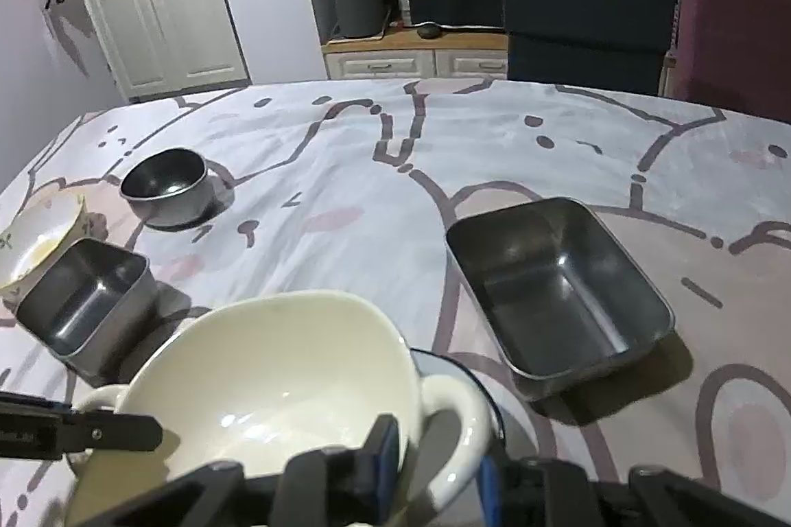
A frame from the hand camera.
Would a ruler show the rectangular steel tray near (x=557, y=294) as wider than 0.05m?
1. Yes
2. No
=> 1
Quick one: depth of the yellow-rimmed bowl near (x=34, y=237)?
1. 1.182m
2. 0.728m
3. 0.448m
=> 3
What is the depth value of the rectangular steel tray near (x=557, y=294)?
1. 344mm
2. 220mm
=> 1
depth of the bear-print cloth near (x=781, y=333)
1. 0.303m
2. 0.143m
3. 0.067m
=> 1
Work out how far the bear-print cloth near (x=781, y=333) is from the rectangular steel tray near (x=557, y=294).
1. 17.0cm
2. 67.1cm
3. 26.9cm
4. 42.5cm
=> 1
